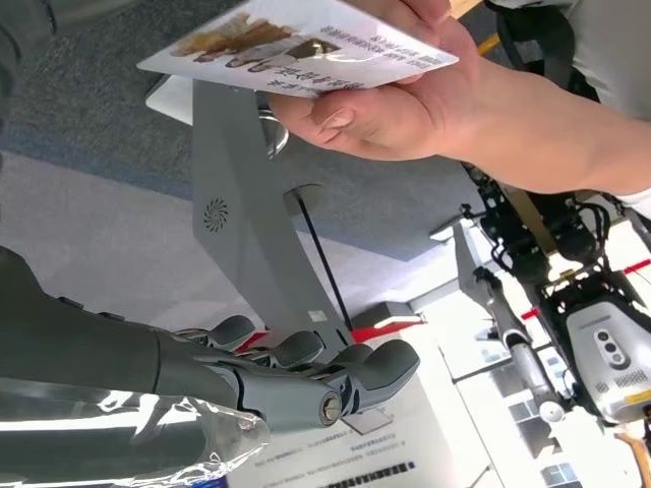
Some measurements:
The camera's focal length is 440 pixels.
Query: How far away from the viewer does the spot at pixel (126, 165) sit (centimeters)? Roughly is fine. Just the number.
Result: 159
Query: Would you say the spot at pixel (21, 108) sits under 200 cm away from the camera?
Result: yes
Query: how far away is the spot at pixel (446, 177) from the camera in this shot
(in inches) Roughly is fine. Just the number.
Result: 110
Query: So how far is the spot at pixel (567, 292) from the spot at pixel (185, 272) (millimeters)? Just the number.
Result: 2003
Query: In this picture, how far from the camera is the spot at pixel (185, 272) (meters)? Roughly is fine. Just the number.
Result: 2.65
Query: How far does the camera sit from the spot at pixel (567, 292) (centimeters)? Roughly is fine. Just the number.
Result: 173
